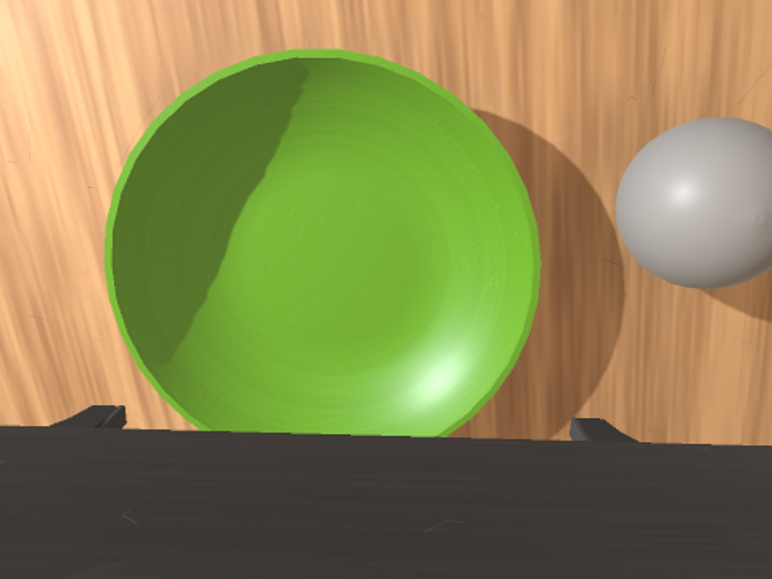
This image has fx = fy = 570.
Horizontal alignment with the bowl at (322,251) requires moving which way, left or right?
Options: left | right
left
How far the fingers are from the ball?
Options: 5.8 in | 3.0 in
5.8 in
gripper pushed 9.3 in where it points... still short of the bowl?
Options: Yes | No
No
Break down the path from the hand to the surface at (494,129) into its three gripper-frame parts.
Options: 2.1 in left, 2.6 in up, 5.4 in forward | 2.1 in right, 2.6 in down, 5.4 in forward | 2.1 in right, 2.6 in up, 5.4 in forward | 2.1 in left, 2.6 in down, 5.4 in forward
2.1 in right, 2.6 in up, 5.4 in forward
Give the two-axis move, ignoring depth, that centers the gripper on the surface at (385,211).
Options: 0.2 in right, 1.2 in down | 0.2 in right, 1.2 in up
0.2 in right, 1.2 in up
